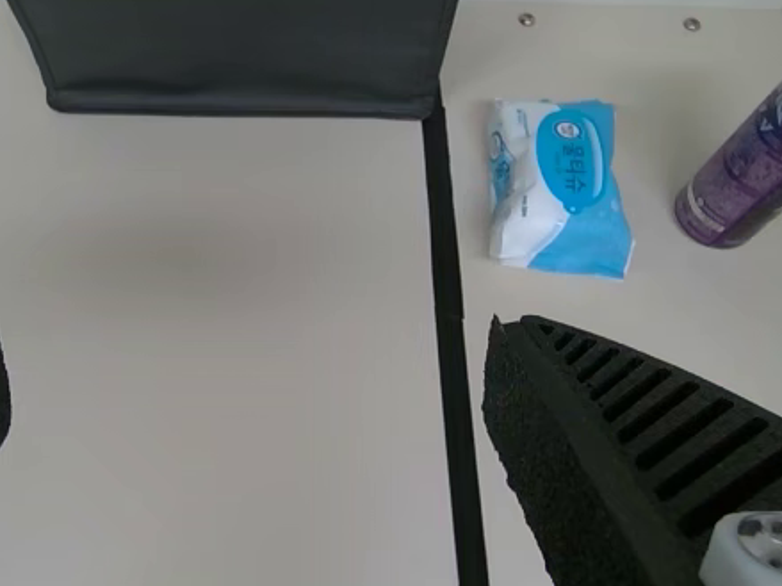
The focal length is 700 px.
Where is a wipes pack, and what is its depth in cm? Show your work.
Location: (560, 189)
Endpoints: (558, 102), (558, 271)
Size in the image = 271 - 102 = 169 px
True size ≈ 12.0 cm
Distance = focal length × true size / size in the image = 700 × 12.0 / 169 = 49.7 cm
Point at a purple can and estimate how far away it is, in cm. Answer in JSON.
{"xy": [779, 143], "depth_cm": 40.3}
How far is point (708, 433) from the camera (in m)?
0.080
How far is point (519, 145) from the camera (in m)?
0.480
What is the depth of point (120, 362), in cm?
45.7
